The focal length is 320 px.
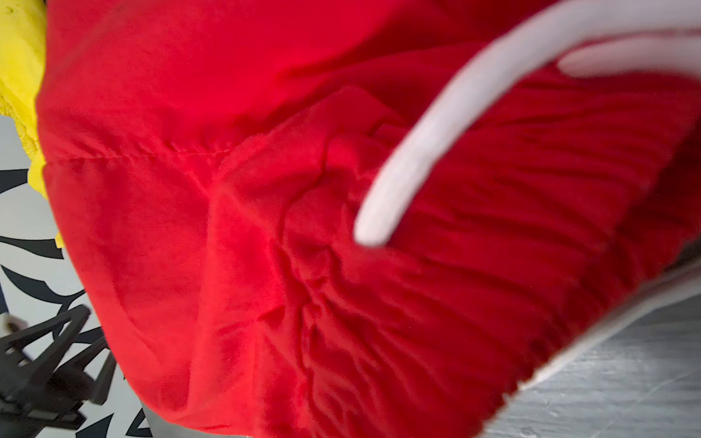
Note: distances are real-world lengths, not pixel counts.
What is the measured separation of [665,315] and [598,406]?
39 mm

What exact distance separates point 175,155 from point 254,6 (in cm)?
6.2

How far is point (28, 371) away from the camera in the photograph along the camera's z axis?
0.305 m

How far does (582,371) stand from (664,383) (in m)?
0.022

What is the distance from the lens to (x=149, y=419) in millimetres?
623

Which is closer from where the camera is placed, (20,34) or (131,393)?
(20,34)

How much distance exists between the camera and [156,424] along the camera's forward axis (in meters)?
0.597

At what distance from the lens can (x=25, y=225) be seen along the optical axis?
25.71 inches

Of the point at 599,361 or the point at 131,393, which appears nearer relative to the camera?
the point at 599,361

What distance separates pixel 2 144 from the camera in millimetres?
670

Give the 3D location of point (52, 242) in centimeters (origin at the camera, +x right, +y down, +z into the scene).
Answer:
(-59.2, 4.6, 67.2)

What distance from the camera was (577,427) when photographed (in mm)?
110

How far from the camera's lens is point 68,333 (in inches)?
13.28

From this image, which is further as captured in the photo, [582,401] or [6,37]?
[6,37]

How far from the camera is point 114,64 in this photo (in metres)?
0.134

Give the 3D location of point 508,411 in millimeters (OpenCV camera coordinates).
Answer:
(67, 77, 128)

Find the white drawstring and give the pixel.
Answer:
(423,152)

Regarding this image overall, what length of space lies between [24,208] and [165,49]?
0.779 m
